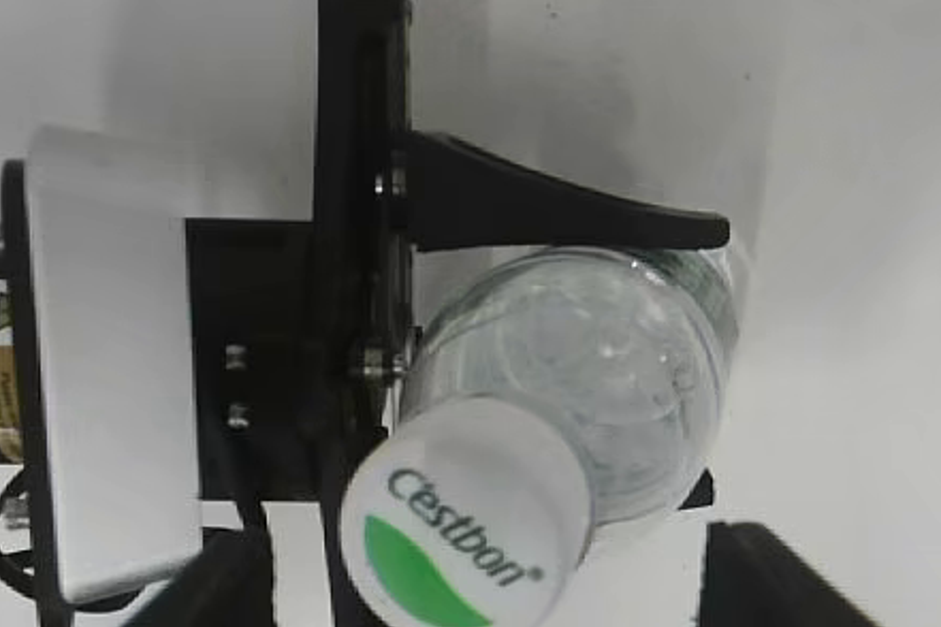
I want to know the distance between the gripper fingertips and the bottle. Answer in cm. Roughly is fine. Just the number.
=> 6
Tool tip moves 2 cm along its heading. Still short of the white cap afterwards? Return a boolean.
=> False
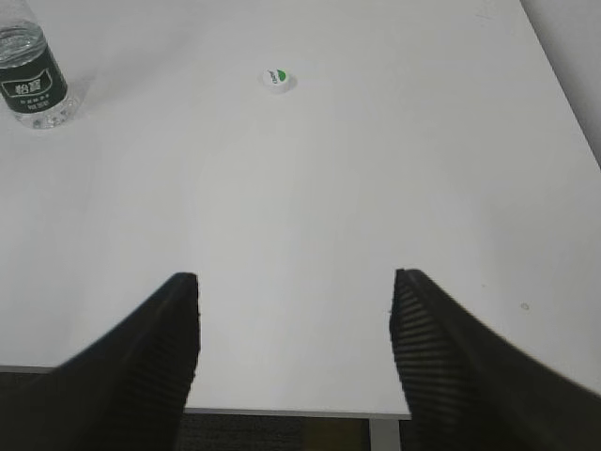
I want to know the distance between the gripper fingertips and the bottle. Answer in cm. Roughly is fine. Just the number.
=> 40
